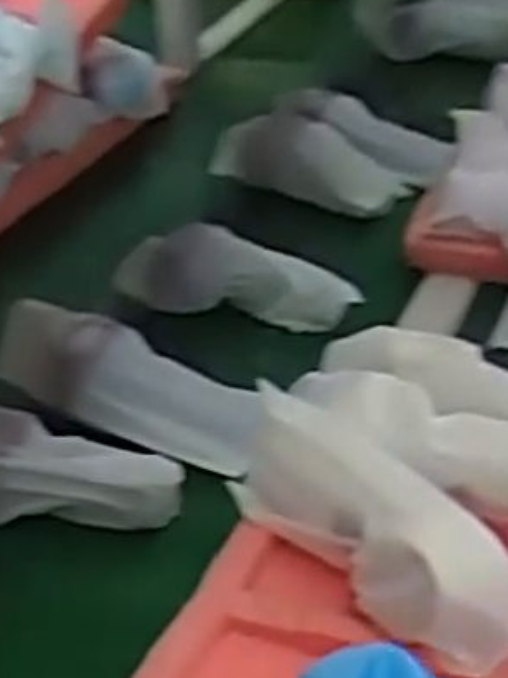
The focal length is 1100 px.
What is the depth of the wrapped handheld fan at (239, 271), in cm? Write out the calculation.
Opposite edges: (120, 262), (363, 299)
Physical size ≈ 19.2 cm
Size in pixels = sqrt((363 - 120)^2 + (299 - 262)^2) = 246 px
Depth = focal length * physical size / size in pixels = 1100 * 19.2 / 246 = 85.9 cm
